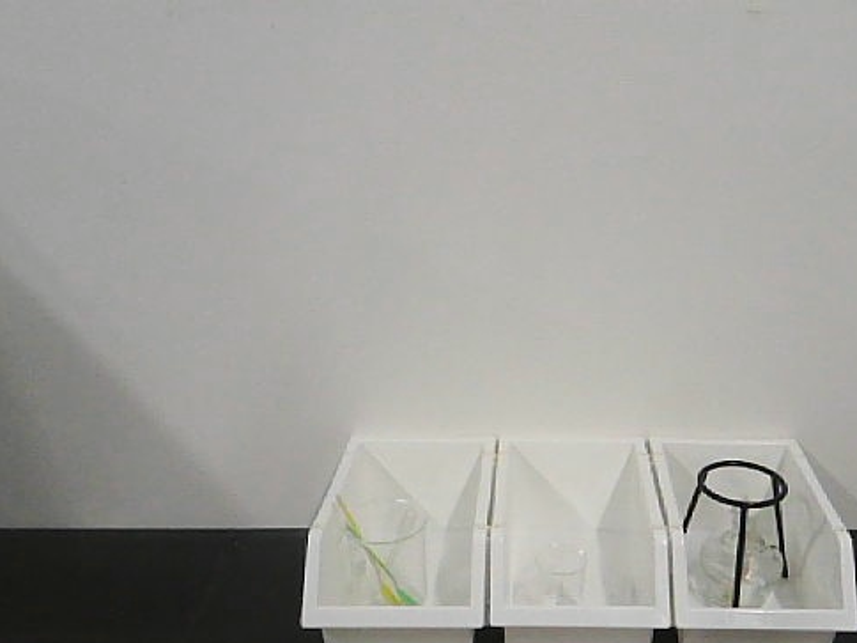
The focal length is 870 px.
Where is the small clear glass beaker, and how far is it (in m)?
(558, 565), 0.885 m
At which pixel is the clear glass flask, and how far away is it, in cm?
(716, 535), 94.7 cm
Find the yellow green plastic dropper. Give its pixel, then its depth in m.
(392, 587), 0.840 m
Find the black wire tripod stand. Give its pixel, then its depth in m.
(741, 484), 0.920 m
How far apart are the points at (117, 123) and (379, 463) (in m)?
0.40
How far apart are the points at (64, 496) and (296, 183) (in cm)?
44.2
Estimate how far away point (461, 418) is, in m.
0.92
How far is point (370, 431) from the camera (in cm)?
91.7
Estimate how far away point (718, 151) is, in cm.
80.4
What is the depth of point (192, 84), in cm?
78.4
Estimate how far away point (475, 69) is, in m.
0.78
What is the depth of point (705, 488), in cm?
92.0
